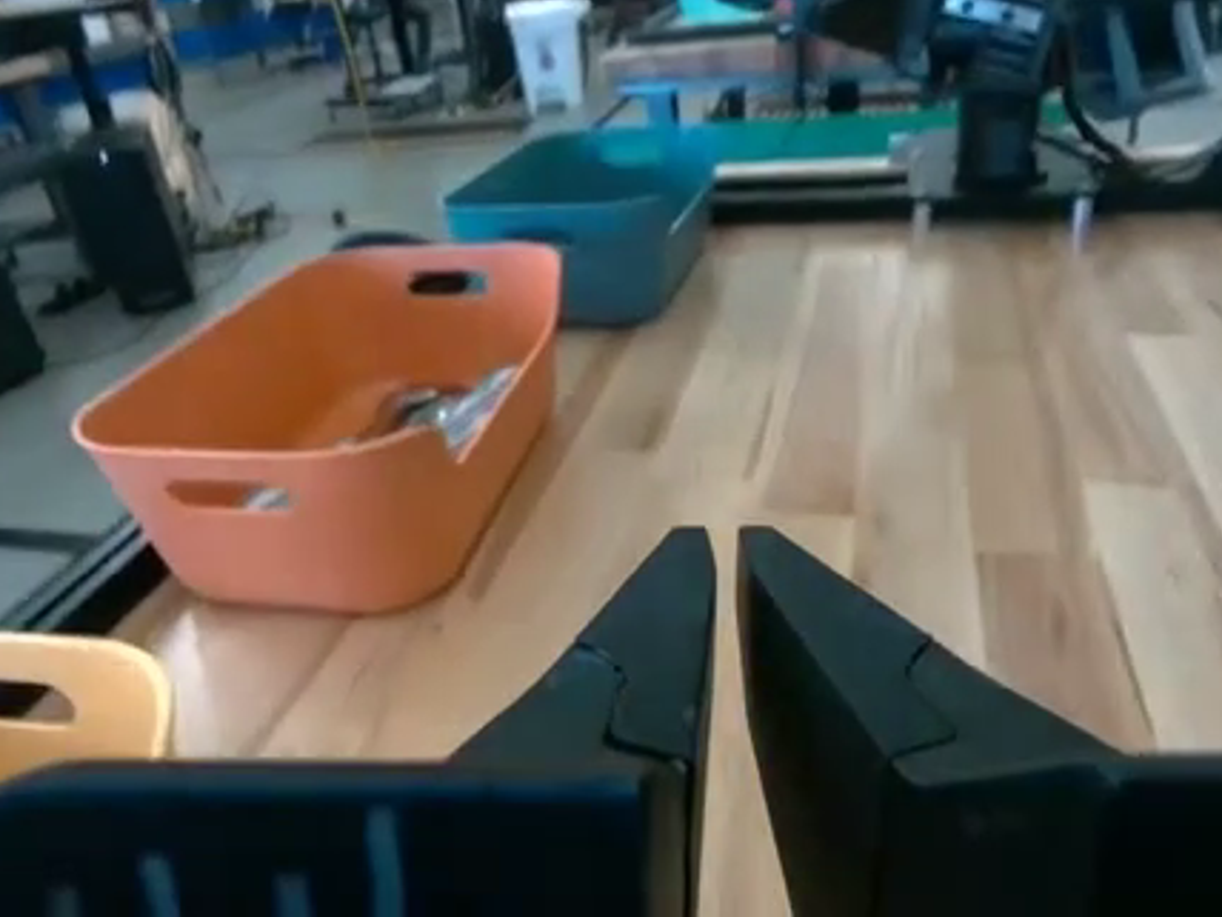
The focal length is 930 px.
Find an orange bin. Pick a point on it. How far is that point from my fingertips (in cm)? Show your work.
Where the fingertips would meet: pixel (729, 573), depth ≈ 11.0 cm
Orange bin: pixel (304, 515), depth ≈ 31.3 cm
Ahead = object depth - fingertip depth = 31.3 - 11.0 = 20.3 cm
Right of the fingertips ≈ -12.5 cm
Down from the fingertips ≈ 1.6 cm
Straight-line distance = √(ahead² + right² + down²) = √(20.3² + (-12.5)² + 1.6²) = 23.9 cm
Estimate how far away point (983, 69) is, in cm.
46.4
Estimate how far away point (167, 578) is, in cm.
37.6
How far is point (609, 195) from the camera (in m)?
0.707
